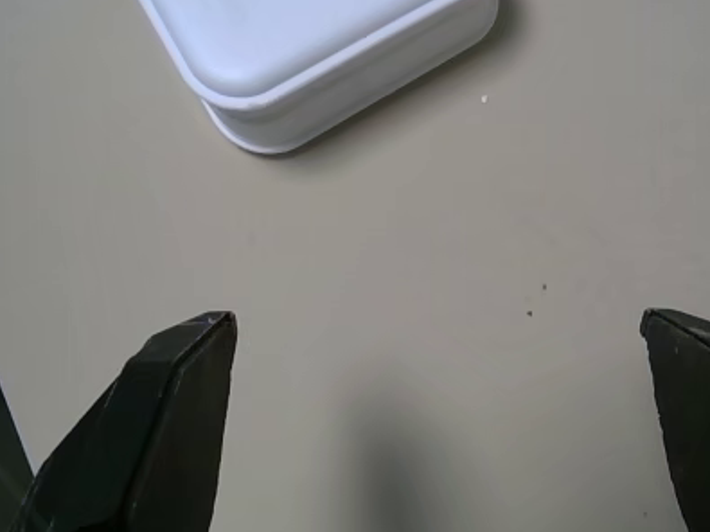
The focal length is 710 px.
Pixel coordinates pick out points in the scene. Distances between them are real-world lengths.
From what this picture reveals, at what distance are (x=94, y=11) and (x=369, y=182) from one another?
0.101 metres

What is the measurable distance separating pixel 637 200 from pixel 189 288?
115 mm

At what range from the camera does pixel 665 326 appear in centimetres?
11.0

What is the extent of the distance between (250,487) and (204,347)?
0.073m

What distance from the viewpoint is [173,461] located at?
0.089m

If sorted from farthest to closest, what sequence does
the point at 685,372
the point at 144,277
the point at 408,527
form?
the point at 144,277 > the point at 408,527 > the point at 685,372

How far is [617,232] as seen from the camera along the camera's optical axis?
17.1 centimetres

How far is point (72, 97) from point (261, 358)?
0.096 meters

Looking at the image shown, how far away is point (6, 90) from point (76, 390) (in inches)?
3.65

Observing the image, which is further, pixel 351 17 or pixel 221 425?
pixel 351 17

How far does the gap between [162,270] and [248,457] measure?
54 mm

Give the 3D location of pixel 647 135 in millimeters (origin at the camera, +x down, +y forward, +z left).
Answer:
(-33, 176, -74)

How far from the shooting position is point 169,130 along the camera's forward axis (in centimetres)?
19.9

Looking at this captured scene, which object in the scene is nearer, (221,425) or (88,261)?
(221,425)

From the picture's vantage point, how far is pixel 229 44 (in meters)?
0.177

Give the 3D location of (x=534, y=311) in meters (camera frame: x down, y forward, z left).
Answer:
(0.011, 0.168, -0.043)

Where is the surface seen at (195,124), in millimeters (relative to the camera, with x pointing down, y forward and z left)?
(-39, 198, 44)

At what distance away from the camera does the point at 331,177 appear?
0.188 metres

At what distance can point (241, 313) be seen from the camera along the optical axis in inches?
7.10

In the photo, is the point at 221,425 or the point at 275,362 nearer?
the point at 221,425

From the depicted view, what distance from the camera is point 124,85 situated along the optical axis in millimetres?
205

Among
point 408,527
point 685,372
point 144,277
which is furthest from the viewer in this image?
point 144,277

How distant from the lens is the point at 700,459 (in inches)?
3.80
